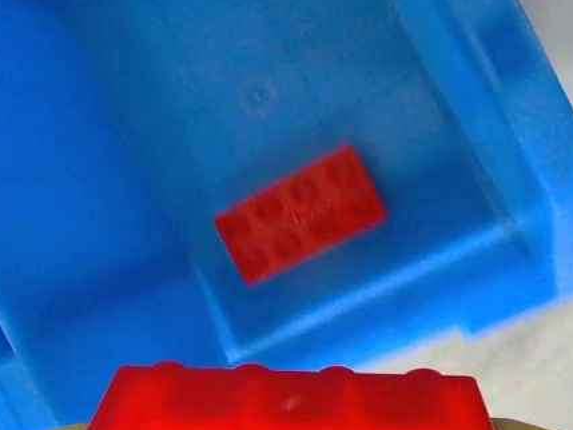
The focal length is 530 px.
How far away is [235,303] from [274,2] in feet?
0.42

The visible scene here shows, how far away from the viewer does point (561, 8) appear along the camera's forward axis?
19.8 centimetres

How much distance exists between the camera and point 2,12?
0.21m

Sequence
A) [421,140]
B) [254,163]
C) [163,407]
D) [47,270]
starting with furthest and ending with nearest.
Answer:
[254,163] > [421,140] > [47,270] > [163,407]

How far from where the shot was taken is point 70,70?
233mm

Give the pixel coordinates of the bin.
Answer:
[530, 219]

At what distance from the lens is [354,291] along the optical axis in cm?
22.0

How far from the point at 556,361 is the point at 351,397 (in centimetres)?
16.2

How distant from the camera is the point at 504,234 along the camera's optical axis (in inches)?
7.91

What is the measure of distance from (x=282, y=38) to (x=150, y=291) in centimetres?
11.7

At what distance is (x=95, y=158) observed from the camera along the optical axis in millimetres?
217

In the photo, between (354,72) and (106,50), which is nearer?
(354,72)

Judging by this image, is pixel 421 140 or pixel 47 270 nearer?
pixel 47 270

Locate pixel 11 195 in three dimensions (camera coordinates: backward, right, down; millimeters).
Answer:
(-167, -88, -6)

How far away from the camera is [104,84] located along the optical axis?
24.5cm

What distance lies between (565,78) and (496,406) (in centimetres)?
13.3

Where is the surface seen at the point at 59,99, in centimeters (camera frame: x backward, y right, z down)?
(-21.6, -9.2, -4.7)

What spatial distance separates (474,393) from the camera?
82mm
